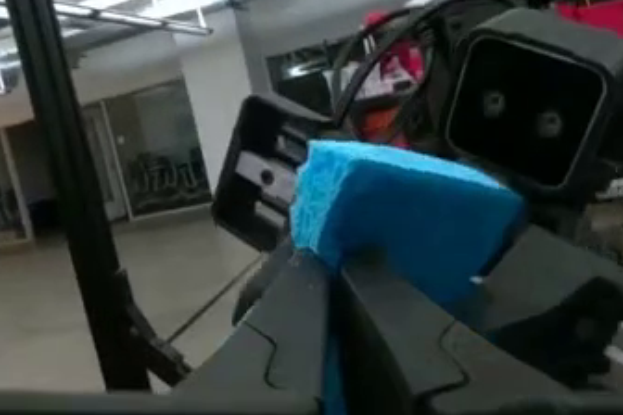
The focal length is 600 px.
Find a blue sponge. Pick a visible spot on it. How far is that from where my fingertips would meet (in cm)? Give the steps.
Where the fingertips would meet: pixel (322, 269), depth ≈ 10.9 cm
Blue sponge: pixel (395, 201), depth ≈ 9.8 cm
Forward = object depth - fingertip depth = 9.8 - 10.9 = -1.1 cm
Right of the fingertips ≈ 1.1 cm
Down from the fingertips ≈ -1.3 cm
Distance = sqrt(forward^2 + right^2 + down^2) = sqrt((-1.1)^2 + 1.1^2 + (-1.3)^2) = 2.0 cm
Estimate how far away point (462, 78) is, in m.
0.199
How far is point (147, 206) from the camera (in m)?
5.292
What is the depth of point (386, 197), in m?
0.097
